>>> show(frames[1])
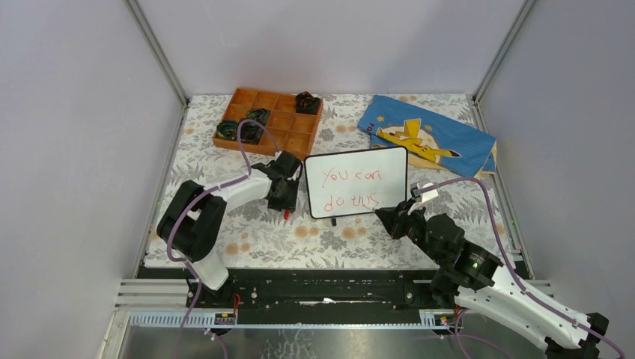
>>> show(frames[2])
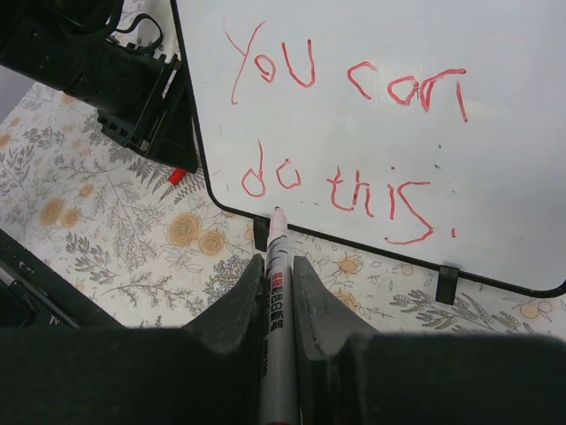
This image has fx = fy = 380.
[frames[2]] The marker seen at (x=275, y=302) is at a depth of 4.4 inches.
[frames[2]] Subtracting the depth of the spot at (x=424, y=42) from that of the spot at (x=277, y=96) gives 2.6 inches.
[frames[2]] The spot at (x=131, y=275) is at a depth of 15.9 inches.
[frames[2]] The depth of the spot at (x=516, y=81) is 7.8 inches.
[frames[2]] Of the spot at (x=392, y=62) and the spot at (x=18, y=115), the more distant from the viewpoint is the spot at (x=18, y=115).
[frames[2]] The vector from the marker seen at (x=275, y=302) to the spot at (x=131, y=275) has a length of 13.2 inches.
